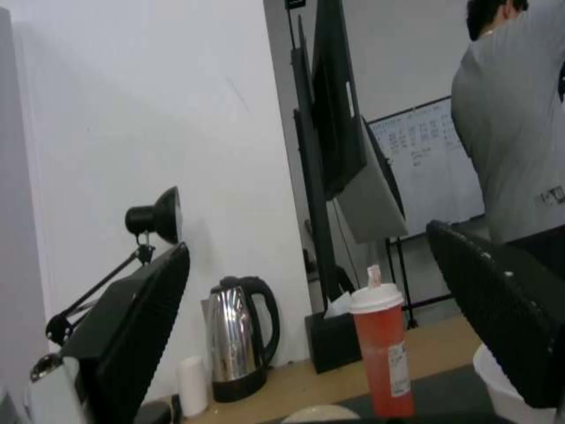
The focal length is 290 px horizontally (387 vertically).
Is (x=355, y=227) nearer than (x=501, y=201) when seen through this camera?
No

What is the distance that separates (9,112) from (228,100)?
702 mm

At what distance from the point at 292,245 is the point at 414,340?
412mm

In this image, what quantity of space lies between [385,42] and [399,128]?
860 millimetres

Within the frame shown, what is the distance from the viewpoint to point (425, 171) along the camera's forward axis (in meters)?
2.988

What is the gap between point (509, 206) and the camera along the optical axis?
1171mm

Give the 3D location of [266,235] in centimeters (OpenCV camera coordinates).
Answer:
(-5.5, 4.6, 92.4)

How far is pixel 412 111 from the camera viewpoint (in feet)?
9.830

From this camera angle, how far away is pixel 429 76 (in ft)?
10.525

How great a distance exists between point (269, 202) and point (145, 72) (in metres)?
0.534

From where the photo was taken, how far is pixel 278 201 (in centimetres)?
92.5

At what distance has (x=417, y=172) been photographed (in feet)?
9.821

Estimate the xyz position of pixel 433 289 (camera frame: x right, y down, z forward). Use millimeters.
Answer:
(1690, 618, 3279)

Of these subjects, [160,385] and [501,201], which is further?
[501,201]

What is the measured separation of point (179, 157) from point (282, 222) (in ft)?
1.234

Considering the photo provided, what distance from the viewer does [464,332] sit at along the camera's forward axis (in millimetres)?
793

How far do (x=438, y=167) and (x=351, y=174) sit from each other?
98.03 inches

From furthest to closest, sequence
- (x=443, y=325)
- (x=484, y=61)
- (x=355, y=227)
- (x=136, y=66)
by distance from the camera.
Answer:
(x=355, y=227) → (x=484, y=61) → (x=136, y=66) → (x=443, y=325)

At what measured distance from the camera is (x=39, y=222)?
3.122ft

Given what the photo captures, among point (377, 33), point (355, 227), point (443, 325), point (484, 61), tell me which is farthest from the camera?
point (377, 33)

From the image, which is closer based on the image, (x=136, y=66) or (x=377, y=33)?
(x=136, y=66)

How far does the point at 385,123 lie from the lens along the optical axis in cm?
300.3

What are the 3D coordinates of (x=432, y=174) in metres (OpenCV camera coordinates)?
(1.533, -0.327, 2.984)
